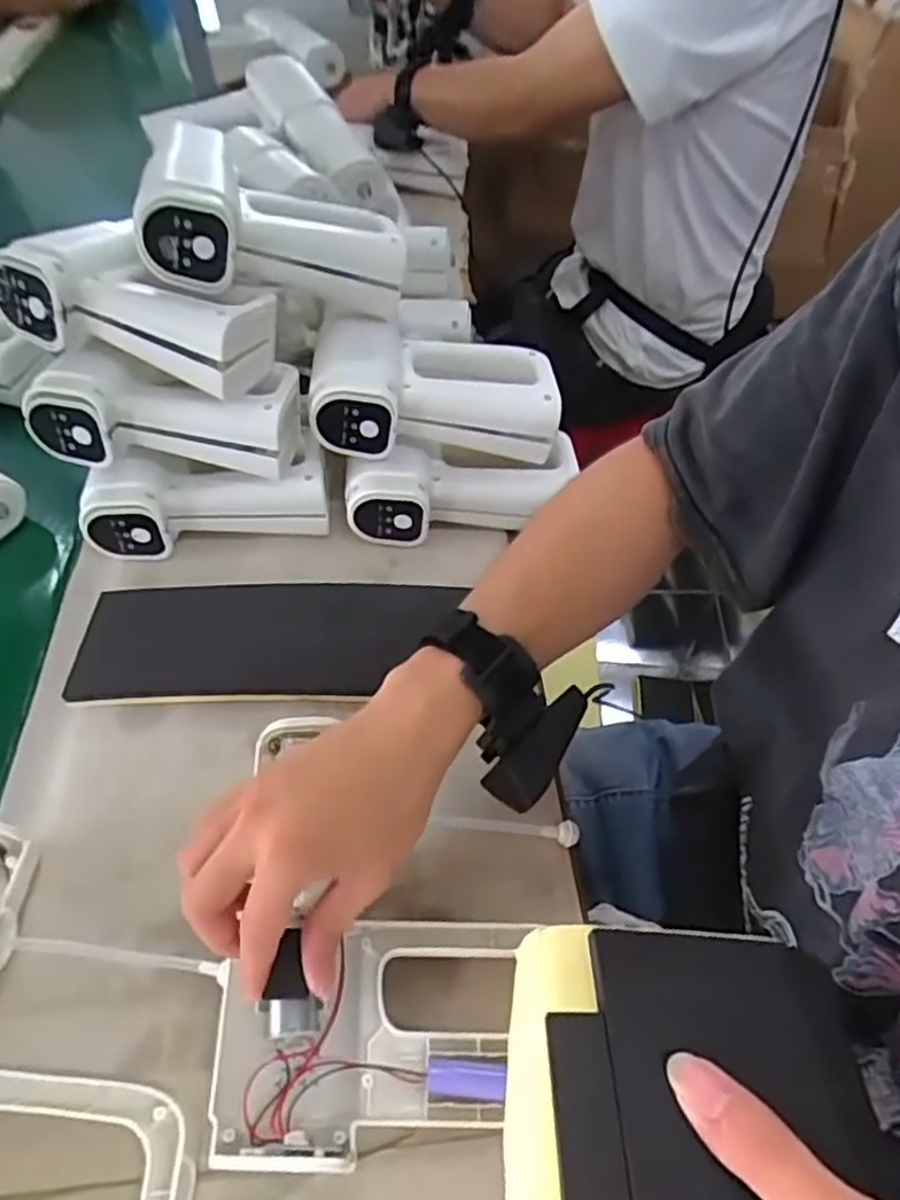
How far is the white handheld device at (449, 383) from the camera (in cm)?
55.4
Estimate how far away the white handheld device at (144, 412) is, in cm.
52.6
